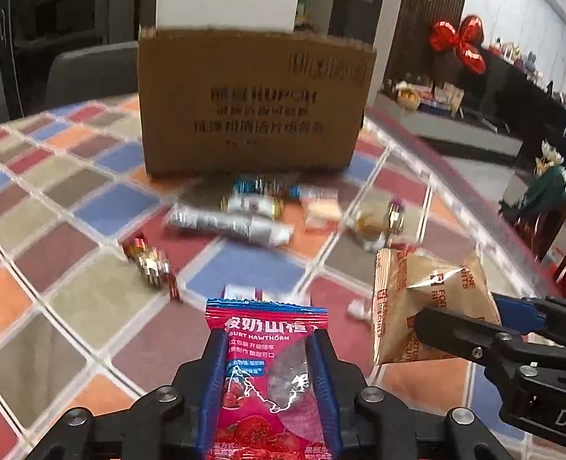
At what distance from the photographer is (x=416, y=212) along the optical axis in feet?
1.072

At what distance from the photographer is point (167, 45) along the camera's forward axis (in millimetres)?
215

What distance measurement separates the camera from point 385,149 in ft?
1.465

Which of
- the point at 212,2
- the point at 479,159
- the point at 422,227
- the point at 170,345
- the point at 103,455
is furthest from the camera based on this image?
the point at 479,159

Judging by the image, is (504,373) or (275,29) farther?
(275,29)

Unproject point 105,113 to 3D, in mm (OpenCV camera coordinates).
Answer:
(-307, -213, 448)

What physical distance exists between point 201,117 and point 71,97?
51.4 cm

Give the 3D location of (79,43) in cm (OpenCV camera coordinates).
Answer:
(-195.0, -192.1, 212.9)

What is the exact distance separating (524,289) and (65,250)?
0.458 metres

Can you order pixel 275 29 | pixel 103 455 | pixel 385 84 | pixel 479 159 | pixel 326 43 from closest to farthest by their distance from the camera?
pixel 103 455 < pixel 326 43 < pixel 275 29 < pixel 385 84 < pixel 479 159

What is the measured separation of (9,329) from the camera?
0.486ft

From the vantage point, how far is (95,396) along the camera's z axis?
13.5 centimetres

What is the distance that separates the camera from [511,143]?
2.551m

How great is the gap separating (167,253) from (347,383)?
0.181 meters

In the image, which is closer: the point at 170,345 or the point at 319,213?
the point at 170,345

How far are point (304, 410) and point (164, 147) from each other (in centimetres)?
26.4

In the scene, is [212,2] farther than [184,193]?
Yes

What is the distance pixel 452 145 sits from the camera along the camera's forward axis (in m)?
2.382

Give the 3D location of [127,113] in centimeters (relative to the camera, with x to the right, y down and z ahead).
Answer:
(-25.8, -20.3, 44.6)

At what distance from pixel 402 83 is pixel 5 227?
8.077ft

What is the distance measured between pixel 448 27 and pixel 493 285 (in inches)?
102.43

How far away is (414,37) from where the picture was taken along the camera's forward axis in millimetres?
1985

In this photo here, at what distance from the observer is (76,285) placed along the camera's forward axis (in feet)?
0.623
